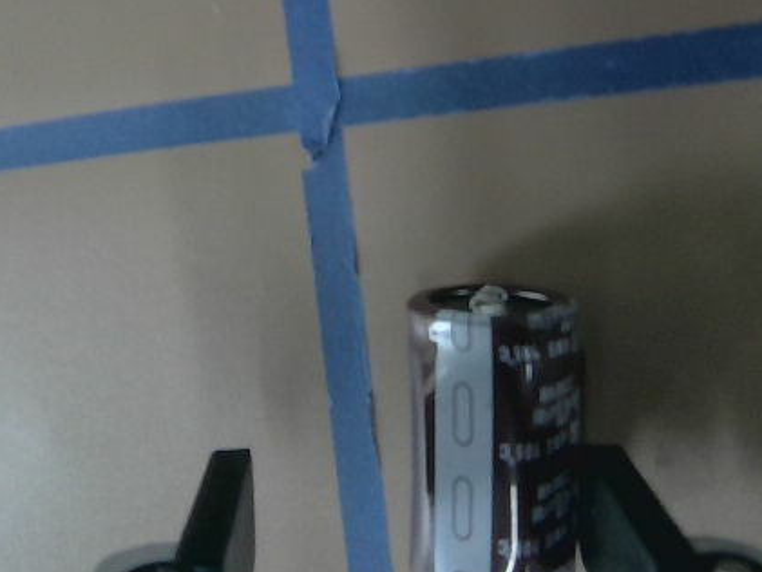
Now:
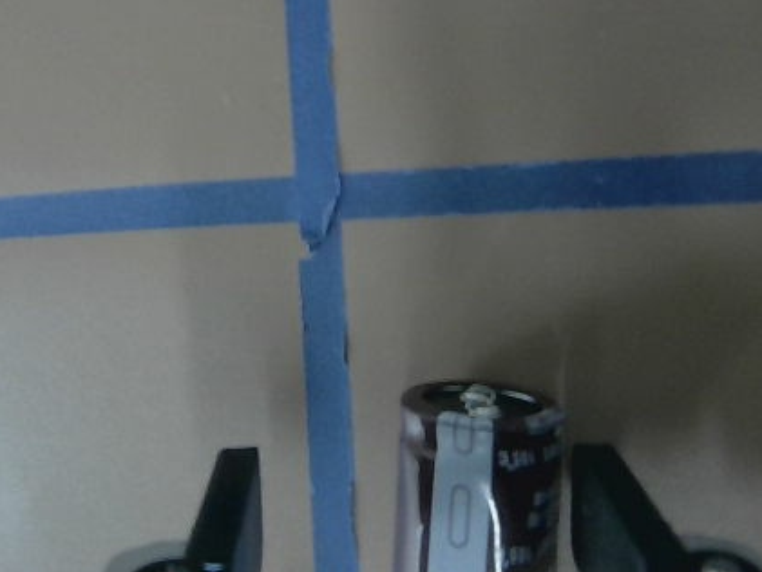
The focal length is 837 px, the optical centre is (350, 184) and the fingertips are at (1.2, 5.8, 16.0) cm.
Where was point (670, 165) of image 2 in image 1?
[683, 44]
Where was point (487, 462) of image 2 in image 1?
[487, 358]
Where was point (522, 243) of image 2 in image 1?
[531, 138]
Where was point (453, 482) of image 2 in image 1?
[454, 380]
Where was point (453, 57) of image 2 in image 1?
out of view
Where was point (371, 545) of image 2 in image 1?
[392, 455]
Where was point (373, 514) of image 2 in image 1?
[392, 424]
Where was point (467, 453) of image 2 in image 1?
[467, 349]
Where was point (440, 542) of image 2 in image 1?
[446, 440]
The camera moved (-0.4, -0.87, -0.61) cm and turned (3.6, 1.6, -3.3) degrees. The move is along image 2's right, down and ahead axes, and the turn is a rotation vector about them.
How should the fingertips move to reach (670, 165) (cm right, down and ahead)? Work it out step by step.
Same point in image 1: (683, 44)
Lens distortion: small
With the camera's turn undone = (683, 44) rotated by (-3.6, -1.6, 3.3) degrees = (660, 117)
Parallax in y = 117 - 165 = -48 px
Pixels from centre = 117 - 184 = -67 px
Depth = (focal length * move down - pixels from centre * move ahead) / parallax = (837 * (-0.87) - (-67) * (-0.61)) / (-48) = (-728.19 - 40.87) / (-48) = -769.06 / (-48) = 16.0 cm
Right of the camera = (x - centre x) * depth / focal length = (670 - 350) * 16.0 / 837 = 6.1 cm
Down from the camera = (y - centre y) * depth / focal length = (165 - 184) * 16.0 / 837 = -0.4 cm
From the fingertips = (right, down, depth) - fingertips = (6.1, -0.4, 16.0) - (1.2, 5.8, 16.0) = (4.9, -6.2, 0.0) cm
Would the fingertips close on that exact spot? no
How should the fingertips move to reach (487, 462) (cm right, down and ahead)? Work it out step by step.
Same point in image 1: (487, 358)
Lens distortion: small
With the camera's turn undone = (487, 358) rotated by (-3.6, -1.6, 3.3) degrees = (453, 420)
Parallax in y = 420 - 462 = -42 px
Pixels from centre = 420 - 184 = 236 px
Depth = (focal length * move down - pixels from centre * move ahead) / parallax = (837 * (-0.87) - 236 * (-0.61)) / (-42) = (-728.19 - (-143.96)) / (-42) = -584.23 / (-42) = 13.9 cm
Right of the camera = (x - centre x) * depth / focal length = (487 - 350) * 13.9 / 837 = 2.3 cm
Down from the camera = (y - centre y) * depth / focal length = (462 - 184) * 13.9 / 837 = 4.6 cm
From the fingertips = (right, down, depth) - fingertips = (2.3, 4.6, 13.9) - (1.2, 5.8, 16.0) = (1.1, -1.2, -2.1) cm
Would the fingertips close on that exact spot? maybe
